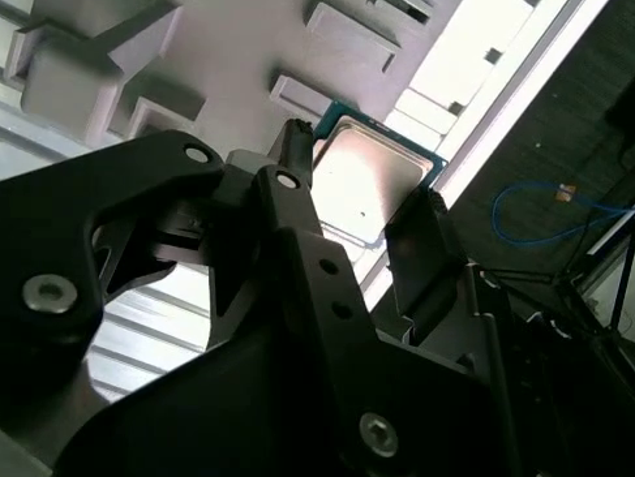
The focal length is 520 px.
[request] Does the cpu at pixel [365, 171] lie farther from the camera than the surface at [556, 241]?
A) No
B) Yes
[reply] A
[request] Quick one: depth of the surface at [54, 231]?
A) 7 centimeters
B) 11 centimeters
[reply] A
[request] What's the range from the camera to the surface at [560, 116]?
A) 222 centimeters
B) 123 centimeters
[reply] B
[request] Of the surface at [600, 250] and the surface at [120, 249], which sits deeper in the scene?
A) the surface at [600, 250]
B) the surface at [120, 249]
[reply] A
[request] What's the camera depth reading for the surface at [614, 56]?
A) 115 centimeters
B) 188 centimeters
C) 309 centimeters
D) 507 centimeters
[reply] A
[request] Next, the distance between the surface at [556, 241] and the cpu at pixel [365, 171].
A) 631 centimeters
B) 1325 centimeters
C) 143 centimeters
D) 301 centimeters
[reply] C
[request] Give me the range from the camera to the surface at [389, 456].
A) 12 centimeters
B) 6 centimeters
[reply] B
